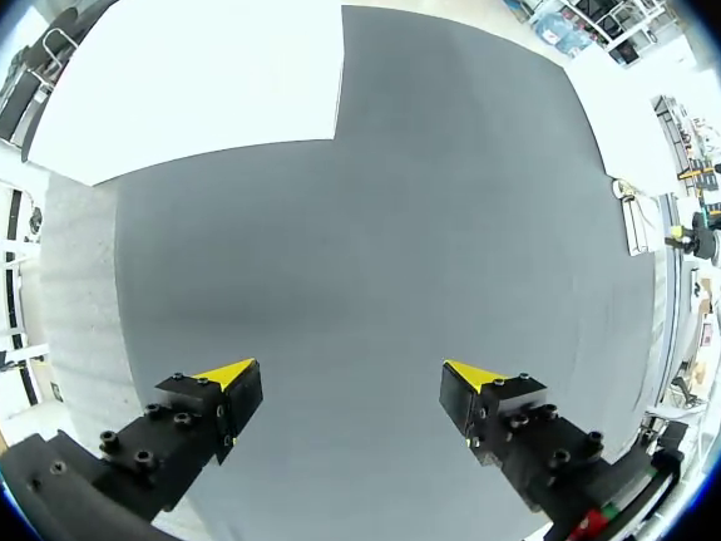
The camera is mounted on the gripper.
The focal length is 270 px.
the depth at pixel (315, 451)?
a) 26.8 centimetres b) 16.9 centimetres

a

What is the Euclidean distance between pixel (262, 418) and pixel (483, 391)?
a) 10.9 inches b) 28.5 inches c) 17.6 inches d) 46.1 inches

a

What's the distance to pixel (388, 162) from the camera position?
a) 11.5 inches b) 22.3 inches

a

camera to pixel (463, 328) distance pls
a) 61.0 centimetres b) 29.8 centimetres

b

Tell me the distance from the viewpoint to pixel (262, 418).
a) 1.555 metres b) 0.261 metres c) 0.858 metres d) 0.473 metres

b

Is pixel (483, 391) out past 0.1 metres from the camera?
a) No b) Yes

a

